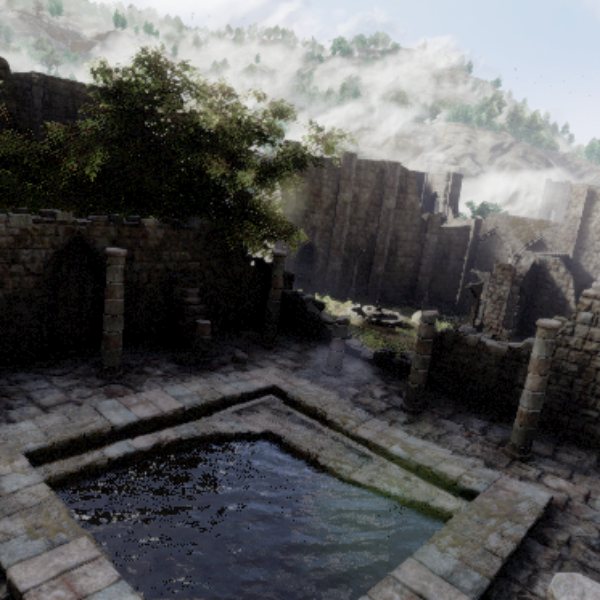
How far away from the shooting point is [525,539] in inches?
419

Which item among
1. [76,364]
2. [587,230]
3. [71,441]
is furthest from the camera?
[587,230]

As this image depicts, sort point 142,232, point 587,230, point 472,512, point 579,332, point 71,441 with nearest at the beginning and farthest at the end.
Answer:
point 472,512, point 71,441, point 579,332, point 142,232, point 587,230

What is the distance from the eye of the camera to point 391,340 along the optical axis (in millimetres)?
31930

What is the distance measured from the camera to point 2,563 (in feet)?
27.5

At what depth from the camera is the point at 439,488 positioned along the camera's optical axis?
12.9 m

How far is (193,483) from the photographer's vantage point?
11985 mm

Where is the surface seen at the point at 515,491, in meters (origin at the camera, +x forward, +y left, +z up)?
(12.35, -5.10, -4.49)

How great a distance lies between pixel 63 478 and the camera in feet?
38.0

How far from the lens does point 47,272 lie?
16.5m

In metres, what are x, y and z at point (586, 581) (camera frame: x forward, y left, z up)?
(4.29, -2.34, -2.28)

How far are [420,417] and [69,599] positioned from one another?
37.4 feet

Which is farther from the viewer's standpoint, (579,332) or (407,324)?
(407,324)

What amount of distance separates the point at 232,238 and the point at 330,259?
23569mm

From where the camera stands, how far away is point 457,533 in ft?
34.2

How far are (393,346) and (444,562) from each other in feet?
69.4

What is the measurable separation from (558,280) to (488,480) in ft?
90.9

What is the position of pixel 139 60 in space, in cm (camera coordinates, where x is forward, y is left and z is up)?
(2053, 653, 978)

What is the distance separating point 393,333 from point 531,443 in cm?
1936

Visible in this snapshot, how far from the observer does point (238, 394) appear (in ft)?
51.4

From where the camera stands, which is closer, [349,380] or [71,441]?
[71,441]

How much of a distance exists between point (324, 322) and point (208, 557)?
1365cm

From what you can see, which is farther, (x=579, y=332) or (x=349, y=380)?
(x=349, y=380)
